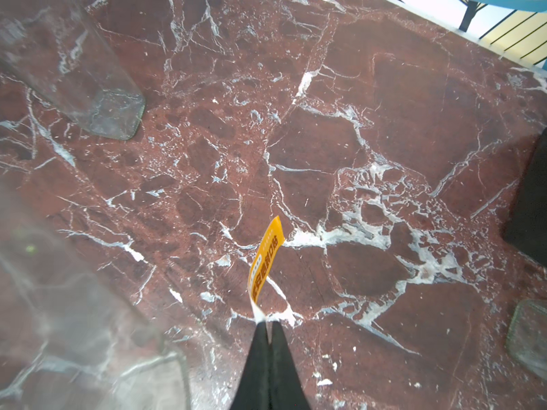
How far into the scene is the point at x=108, y=278, counting from the camera (centimeters)? Answer: approximately 20.5 centimeters
is the point at x=49, y=335 closer than 9 centimeters to the camera Answer: nope
Is it the point at x=149, y=102 or the point at x=50, y=316 that's farther from the camera? Answer: the point at x=149, y=102
How far do you reckon the point at x=520, y=97 is from the point at x=48, y=251 (centimeters)? Answer: approximately 52.2 centimeters
Checking: how far is the point at x=48, y=251 from my camera right now (centimeters)? Answer: approximately 20.7 centimeters
